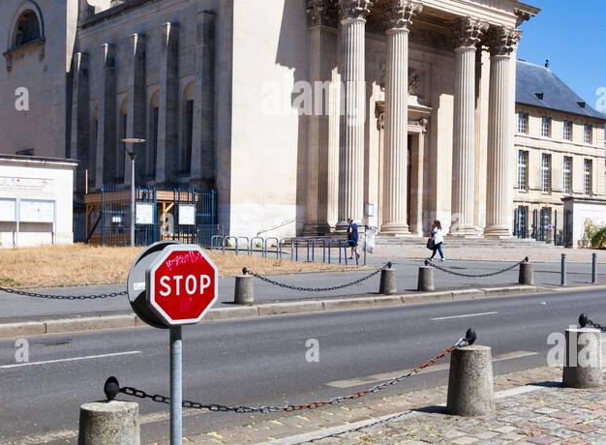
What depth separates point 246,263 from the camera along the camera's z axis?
23.5 meters

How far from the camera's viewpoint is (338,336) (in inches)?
472

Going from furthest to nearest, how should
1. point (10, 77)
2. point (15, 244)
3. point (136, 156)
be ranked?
point (10, 77) → point (136, 156) → point (15, 244)

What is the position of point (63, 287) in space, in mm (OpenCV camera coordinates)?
(-5222, 1398, 17792)

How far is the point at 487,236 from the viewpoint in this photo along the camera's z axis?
1543 inches

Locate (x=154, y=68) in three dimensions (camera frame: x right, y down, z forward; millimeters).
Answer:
(-7700, -8015, 41117)

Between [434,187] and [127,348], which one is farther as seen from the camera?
[434,187]

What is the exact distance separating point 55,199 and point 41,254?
4781mm

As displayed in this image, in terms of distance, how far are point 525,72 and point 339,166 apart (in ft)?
108

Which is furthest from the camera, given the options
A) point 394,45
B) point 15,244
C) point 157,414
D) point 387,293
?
point 394,45

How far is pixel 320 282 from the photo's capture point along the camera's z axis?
66.8 feet

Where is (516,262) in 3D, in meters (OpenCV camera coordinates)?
(7.84, 1.44, 29.61)

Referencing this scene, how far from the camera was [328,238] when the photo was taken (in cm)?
3321

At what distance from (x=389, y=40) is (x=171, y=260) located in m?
33.0

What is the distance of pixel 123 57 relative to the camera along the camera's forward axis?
43.4 meters

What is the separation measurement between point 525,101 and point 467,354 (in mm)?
56425

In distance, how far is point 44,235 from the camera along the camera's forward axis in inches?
1017

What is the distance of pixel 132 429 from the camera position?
453cm

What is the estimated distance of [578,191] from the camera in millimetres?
63702

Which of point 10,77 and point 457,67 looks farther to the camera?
point 10,77

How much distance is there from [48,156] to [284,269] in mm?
30269

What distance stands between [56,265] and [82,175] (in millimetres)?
25925

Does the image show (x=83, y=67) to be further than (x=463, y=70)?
Yes
